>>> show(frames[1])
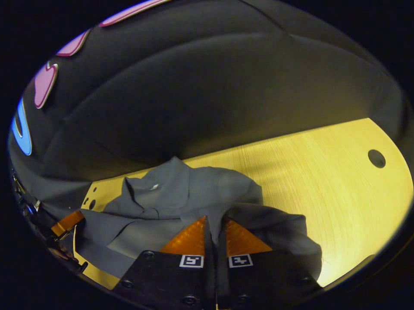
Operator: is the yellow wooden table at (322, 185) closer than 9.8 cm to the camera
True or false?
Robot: False.
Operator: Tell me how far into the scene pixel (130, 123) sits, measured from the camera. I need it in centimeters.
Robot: 18.3
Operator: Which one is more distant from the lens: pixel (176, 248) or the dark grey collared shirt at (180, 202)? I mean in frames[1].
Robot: dark grey collared shirt at (180, 202)
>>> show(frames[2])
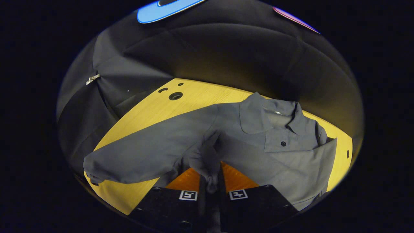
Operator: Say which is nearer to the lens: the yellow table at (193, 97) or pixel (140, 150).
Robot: pixel (140, 150)
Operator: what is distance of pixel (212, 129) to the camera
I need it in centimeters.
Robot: 23.2
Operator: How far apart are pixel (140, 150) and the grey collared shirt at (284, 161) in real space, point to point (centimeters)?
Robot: 31.4
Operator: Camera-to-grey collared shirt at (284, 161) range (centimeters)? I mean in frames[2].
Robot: 15.5
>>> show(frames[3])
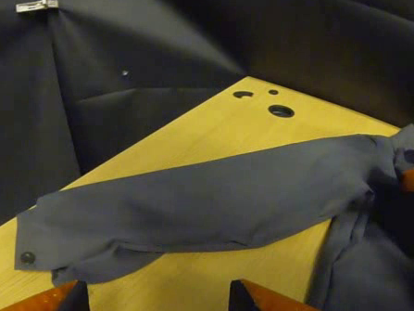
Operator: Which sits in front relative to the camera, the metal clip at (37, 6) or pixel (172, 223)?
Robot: pixel (172, 223)
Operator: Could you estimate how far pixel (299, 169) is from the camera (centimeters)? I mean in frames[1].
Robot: 18.9
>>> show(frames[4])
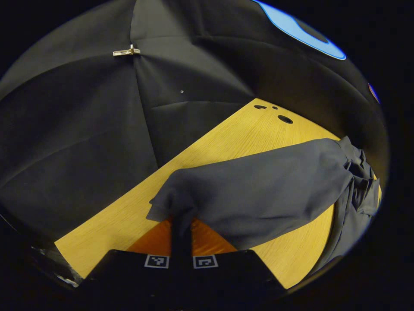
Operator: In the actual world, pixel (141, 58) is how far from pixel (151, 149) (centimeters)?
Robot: 45.5
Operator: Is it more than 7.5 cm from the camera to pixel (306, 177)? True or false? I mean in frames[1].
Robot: True.
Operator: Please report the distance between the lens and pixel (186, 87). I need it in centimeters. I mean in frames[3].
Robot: 76.7
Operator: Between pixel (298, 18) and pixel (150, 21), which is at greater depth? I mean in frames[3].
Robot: pixel (150, 21)
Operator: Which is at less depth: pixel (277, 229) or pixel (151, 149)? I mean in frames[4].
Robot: pixel (277, 229)
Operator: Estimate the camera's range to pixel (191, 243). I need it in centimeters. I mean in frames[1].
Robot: 8.3
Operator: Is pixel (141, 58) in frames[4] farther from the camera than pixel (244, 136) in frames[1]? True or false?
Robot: True.
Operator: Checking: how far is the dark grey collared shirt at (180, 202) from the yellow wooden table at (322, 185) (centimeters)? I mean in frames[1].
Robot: 24.2
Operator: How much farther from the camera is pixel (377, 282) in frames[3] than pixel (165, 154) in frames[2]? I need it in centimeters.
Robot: 8.2
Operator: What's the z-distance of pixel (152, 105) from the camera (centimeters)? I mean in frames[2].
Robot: 34.5
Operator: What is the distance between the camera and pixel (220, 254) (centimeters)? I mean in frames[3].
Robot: 30.9
